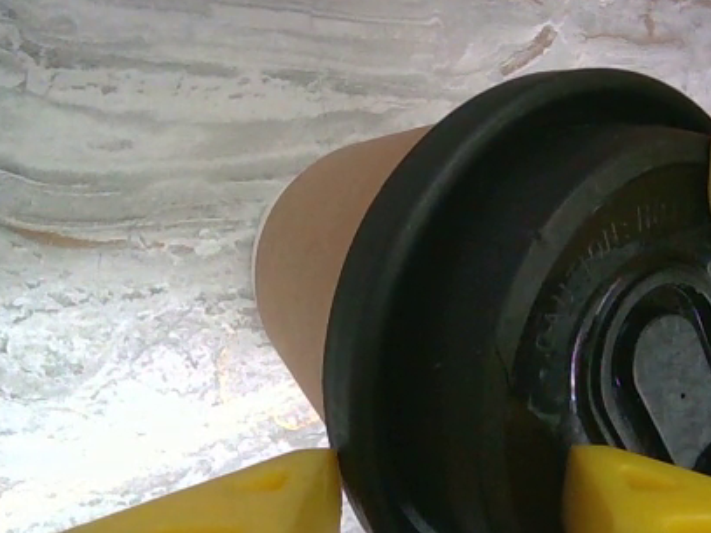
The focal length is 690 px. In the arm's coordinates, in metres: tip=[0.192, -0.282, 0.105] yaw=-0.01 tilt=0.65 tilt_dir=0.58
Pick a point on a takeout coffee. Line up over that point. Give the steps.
Takeout coffee: at (519, 331)
Going straight down, the gripper lands at: (449, 484)
Offset right in the picture ≈ 0.003 m
Offset up in the picture ≈ 0.024 m
Picture right, in the arm's axes = (cos(yaw), sin(yaw)) = (cos(-0.01), sin(-0.01)) = (1.000, -0.010)
Picture up, in the arm's axes = (-sin(yaw), cos(yaw)) = (0.010, 1.000)
Move = offset right × picture right + offset up × picture up = 0.003 × (1.000, -0.010) + 0.024 × (0.010, 1.000) = (0.003, 0.024) m
Goal = tip + move = (0.192, -0.282) + (0.003, 0.024) = (0.195, -0.258) m
Distance to move = √(0.003² + 0.024²) = 0.024 m
Lined up before the move (within 0.02 m)? 0.024 ≥ 0.02, so no
